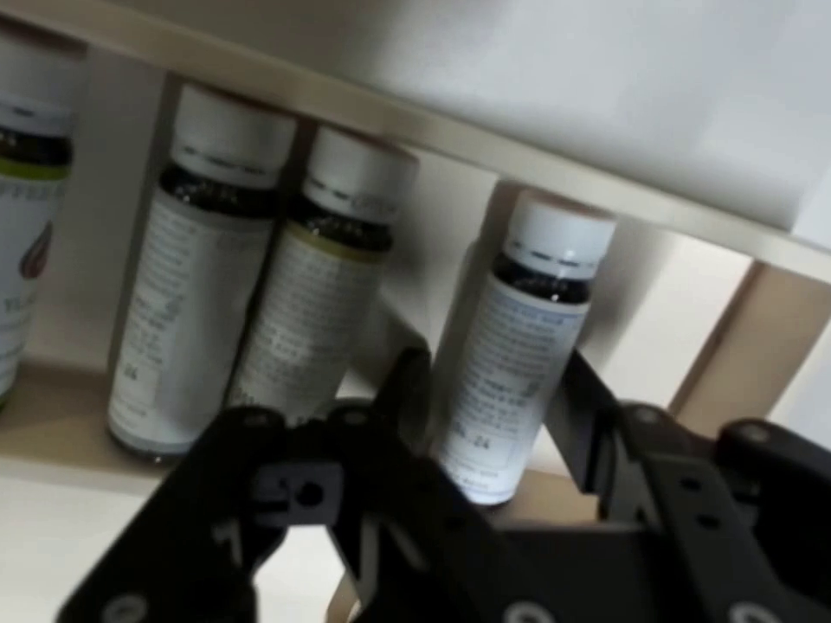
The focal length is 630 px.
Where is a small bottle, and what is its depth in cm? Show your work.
Pixel: (532, 305)
Edge pixels: (469, 332), (565, 367)
Span in pixels = √((565 − 469)² + (367 − 332)²) = 102 px
True span ≈ 2.4 cm
Distance = focal length × true span ÷ span in pixels = 630 × 2.4 ÷ 102 = 14.8 cm
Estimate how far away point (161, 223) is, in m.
0.122
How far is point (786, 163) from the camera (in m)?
0.158
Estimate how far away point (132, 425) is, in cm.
13.7
